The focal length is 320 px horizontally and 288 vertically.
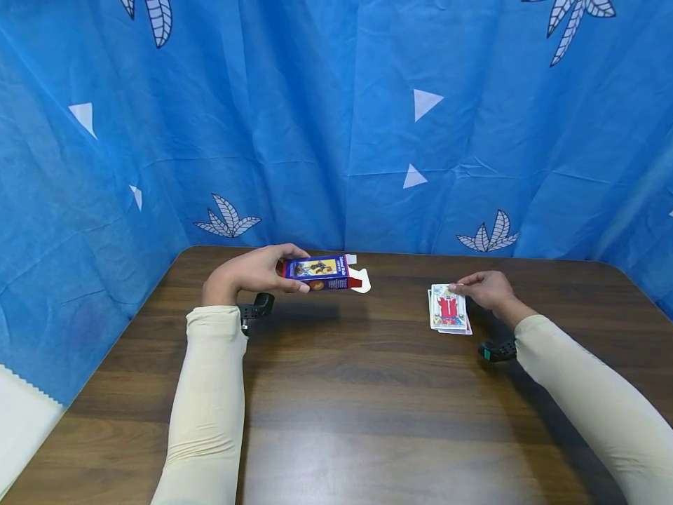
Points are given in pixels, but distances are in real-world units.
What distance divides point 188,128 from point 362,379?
56.3 cm

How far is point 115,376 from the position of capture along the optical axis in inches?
19.61

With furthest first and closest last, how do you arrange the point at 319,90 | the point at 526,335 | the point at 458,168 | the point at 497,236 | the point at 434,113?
the point at 497,236 > the point at 458,168 > the point at 434,113 > the point at 319,90 > the point at 526,335

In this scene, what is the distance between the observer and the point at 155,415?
0.455 meters

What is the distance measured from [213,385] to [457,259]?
58.7 centimetres

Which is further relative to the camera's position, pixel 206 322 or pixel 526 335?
pixel 526 335

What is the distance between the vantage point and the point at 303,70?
48.6 cm

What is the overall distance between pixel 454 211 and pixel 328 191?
267mm

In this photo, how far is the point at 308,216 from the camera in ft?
2.307

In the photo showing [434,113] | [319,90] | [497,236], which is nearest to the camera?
[319,90]

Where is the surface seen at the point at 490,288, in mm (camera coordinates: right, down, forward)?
(257, 67, 539)

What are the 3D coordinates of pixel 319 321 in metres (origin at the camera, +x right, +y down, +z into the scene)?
(-0.032, 0.140, 0.588)

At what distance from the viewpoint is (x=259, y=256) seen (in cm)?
46.3

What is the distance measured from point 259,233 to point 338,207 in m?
0.201

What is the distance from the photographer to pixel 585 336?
1.911ft

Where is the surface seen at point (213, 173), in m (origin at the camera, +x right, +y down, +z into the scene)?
(-0.245, -0.174, 0.641)

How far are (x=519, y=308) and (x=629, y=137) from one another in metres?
0.382

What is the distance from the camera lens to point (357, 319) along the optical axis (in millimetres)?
598

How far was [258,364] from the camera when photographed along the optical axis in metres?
0.520

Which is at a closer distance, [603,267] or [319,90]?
[319,90]

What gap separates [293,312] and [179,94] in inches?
18.06

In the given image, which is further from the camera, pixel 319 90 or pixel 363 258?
pixel 363 258

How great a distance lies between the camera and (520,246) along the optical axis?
28.88 inches
